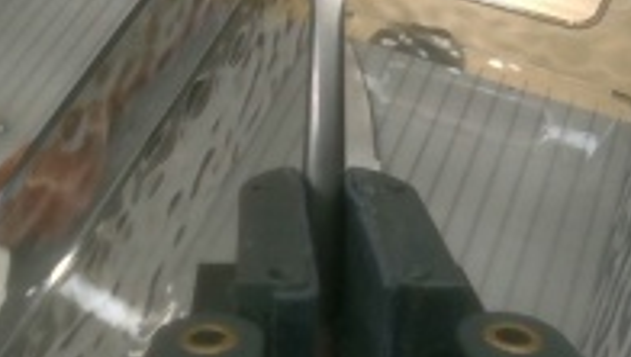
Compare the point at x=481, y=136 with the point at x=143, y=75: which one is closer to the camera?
the point at x=143, y=75
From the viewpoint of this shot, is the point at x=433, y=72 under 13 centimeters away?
nope
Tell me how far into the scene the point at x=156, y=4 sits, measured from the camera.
25.3 centimeters
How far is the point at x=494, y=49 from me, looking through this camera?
32.1 centimeters
